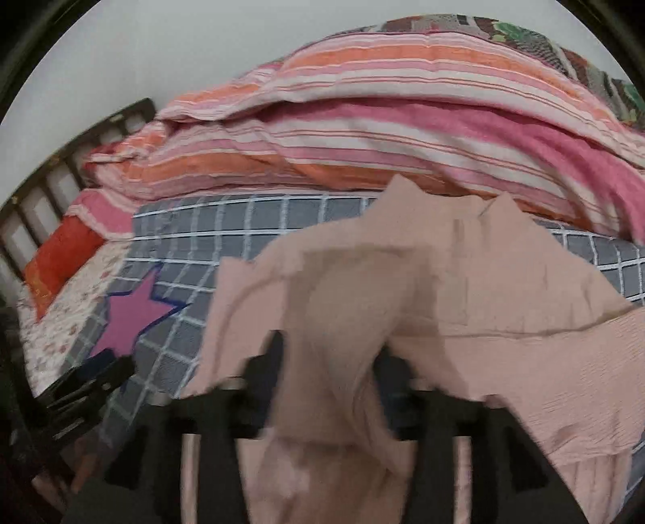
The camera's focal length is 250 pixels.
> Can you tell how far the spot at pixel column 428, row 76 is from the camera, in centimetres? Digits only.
16.0
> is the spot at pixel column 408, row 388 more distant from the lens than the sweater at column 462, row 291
Nope.
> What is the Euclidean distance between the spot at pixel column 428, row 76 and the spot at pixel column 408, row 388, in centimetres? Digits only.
24.6
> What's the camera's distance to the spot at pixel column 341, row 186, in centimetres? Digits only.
26.2
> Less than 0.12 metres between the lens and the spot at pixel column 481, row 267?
Nope.
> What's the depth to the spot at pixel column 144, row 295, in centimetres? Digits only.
24.9
